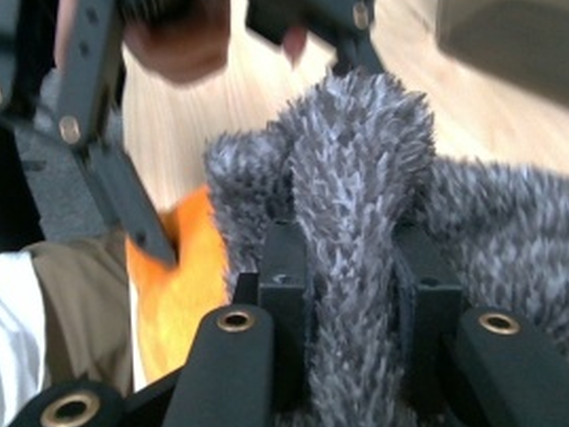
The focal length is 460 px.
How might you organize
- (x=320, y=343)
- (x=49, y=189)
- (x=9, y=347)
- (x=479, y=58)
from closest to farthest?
(x=320, y=343) < (x=9, y=347) < (x=479, y=58) < (x=49, y=189)

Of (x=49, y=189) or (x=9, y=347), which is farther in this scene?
(x=49, y=189)

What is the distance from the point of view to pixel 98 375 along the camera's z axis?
1.107 ft

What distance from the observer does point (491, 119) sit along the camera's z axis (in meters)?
0.314

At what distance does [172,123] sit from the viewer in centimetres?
33.7

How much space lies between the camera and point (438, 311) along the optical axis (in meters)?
0.068

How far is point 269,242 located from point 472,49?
330mm

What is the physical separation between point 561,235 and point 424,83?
11.41 inches

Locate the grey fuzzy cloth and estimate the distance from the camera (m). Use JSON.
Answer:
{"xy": [354, 223], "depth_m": 0.076}

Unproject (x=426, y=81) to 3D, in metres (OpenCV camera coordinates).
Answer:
(0.108, -0.101, 0.347)

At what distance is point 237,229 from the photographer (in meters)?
0.089

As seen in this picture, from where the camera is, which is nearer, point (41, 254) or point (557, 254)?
point (557, 254)

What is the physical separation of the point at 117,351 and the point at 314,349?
0.310 meters

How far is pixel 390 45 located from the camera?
382 mm

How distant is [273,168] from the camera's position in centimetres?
8.7

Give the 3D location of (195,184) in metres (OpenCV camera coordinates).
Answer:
(-0.056, -0.018, 0.295)

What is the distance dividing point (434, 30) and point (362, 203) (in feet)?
1.206

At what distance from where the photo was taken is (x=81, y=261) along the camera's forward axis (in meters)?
0.374
